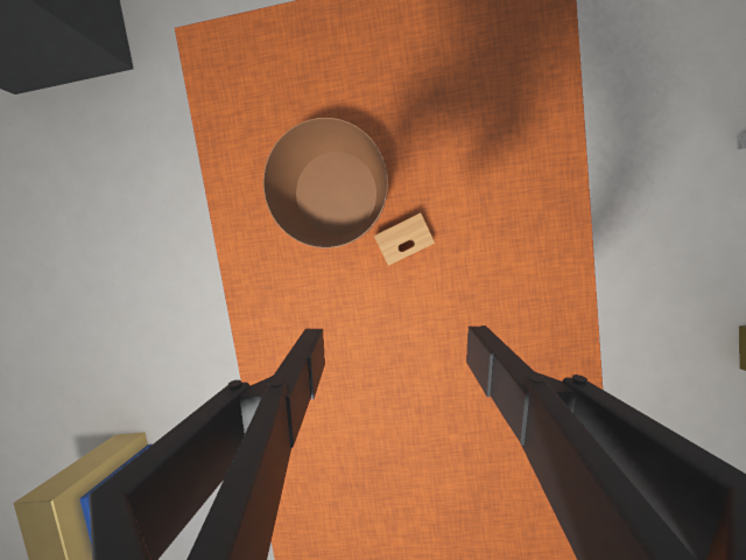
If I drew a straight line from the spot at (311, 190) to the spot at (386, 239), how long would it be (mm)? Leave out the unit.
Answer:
133
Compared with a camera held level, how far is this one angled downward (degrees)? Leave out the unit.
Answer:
82
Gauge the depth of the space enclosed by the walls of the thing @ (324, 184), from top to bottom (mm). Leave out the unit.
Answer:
69
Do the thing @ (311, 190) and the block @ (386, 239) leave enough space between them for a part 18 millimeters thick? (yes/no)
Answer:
No.
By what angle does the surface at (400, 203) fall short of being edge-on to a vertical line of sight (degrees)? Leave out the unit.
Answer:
90
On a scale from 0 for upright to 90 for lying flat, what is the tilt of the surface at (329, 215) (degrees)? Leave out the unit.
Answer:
90
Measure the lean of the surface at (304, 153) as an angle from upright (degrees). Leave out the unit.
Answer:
23
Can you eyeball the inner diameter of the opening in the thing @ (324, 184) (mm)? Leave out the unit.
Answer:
152
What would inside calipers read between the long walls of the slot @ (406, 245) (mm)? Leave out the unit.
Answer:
11
